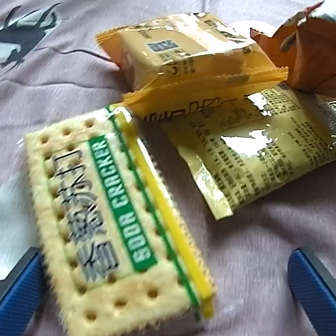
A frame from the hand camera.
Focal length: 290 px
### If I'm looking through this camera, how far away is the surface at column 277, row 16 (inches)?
8.7 in or so.

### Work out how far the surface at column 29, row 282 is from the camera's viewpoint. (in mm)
I'd say 88 mm.

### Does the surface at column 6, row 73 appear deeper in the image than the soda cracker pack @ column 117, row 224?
Yes

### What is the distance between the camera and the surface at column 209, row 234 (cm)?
Depth: 11.6 cm.

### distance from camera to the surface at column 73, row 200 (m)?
I'd estimate 0.106 m.

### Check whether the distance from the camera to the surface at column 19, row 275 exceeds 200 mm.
No

